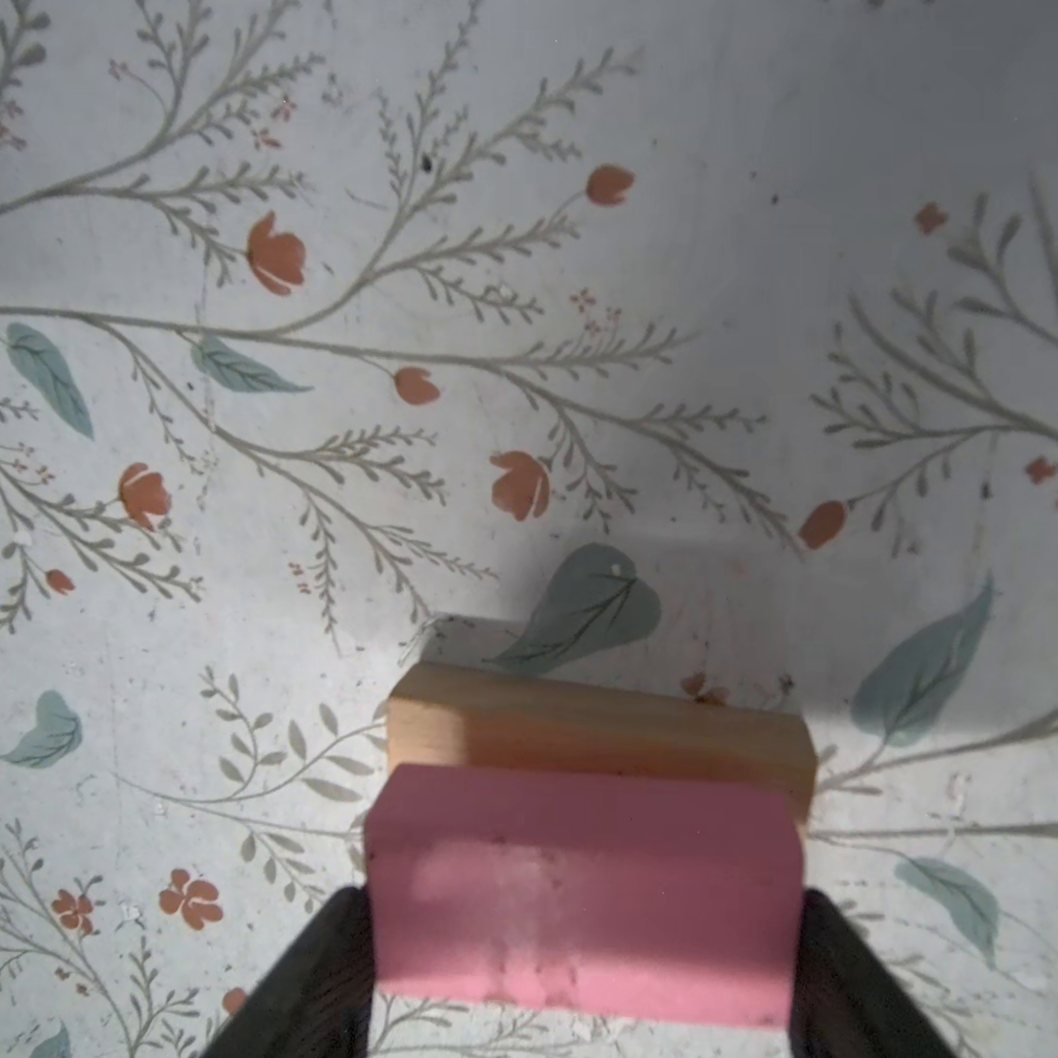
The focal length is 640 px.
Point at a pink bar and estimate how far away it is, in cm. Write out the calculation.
Pixel: (556, 889)
Edge pixels: (368, 877), (800, 909)
Apparent span = √((800 − 368)² + (909 − 877)²) = 433 px
Actual span ≈ 5.9 cm
Depth = focal length × actual span / apparent span = 640 × 5.9 / 433 = 8.7 cm
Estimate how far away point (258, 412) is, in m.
0.120
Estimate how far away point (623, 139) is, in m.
0.098
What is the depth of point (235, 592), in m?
0.131
